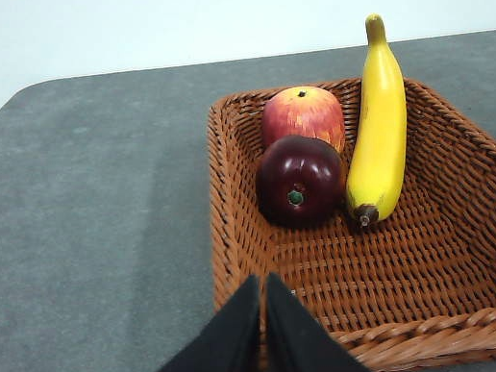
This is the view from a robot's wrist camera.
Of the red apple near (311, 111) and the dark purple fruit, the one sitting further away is the red apple.
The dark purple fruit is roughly 0.060 metres across.
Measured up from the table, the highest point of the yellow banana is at 0.110 metres.
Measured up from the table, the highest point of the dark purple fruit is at 0.069 metres.
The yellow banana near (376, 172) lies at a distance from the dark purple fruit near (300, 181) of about 0.054 metres.
